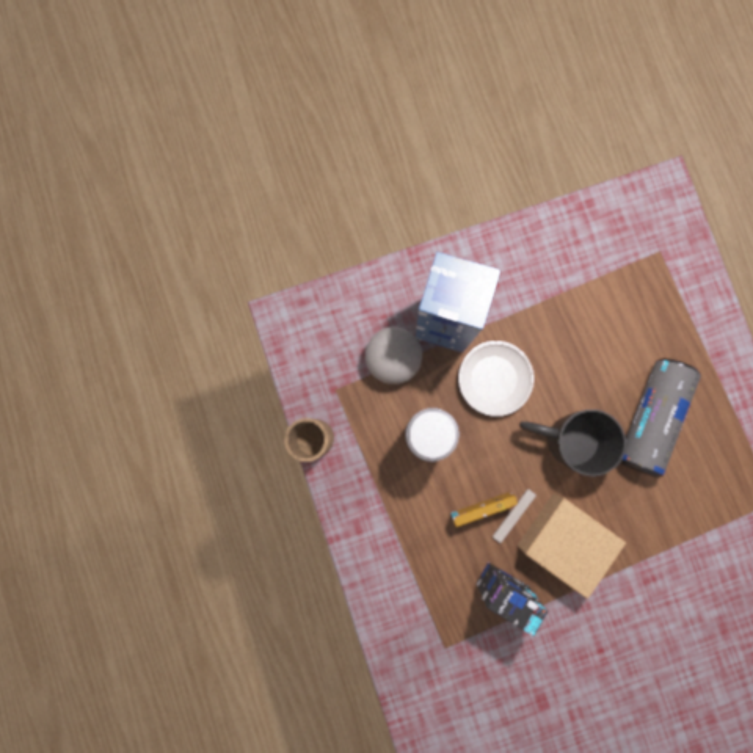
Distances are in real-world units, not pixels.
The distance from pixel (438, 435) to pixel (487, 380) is 6.2in.
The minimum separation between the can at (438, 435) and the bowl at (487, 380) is 1.3in.
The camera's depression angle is 85°.
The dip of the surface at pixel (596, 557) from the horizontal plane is 0°.
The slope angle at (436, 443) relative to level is 0°.
